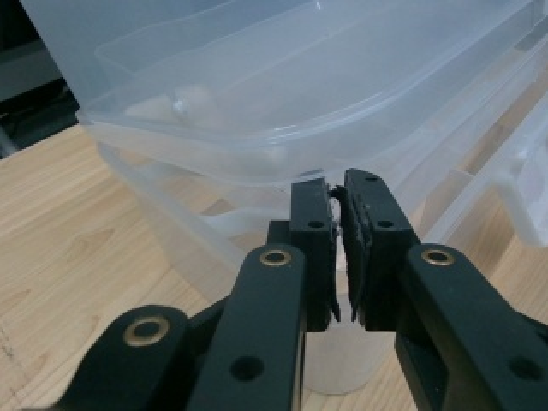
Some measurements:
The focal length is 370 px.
camera to pixel x=26, y=382 distance pls
(Unit: cm) Number only.
22.2
camera to pixel x=77, y=199 distance pls
(Unit: cm) Number only.
33.5
camera to pixel x=512, y=185 distance pls
(Unit: cm) Number only.
17.6
camera to pixel x=473, y=238 distance pls
(Unit: cm) Number only.
25.8
camera to pixel x=211, y=319 distance pls
(Unit: cm) Number only.
7.0
